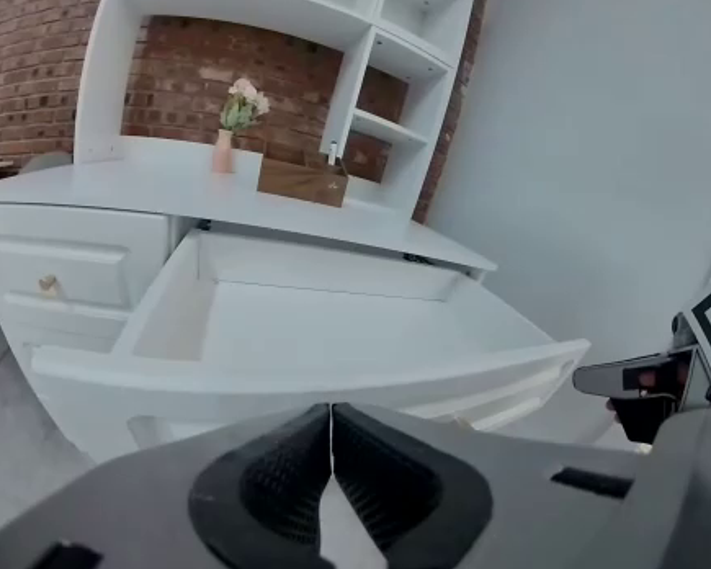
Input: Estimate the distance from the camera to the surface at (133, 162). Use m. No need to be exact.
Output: About 0.53 m from the camera.
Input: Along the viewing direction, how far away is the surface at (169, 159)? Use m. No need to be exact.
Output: The depth is 0.62 m.
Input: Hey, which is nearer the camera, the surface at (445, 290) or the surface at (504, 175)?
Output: Pretty sure it's the surface at (445, 290).
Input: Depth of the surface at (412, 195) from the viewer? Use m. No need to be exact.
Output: I'd say 0.77 m.
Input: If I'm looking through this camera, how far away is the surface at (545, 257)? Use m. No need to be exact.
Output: 0.70 m, roughly.
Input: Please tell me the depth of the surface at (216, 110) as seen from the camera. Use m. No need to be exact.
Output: It's 0.67 m away.
